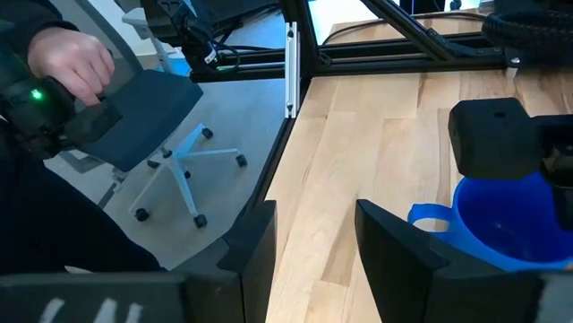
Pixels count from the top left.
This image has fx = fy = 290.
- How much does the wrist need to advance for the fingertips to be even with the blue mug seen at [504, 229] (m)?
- Approx. 0.144 m
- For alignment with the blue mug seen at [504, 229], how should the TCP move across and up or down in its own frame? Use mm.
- Right 197 mm, down 104 mm
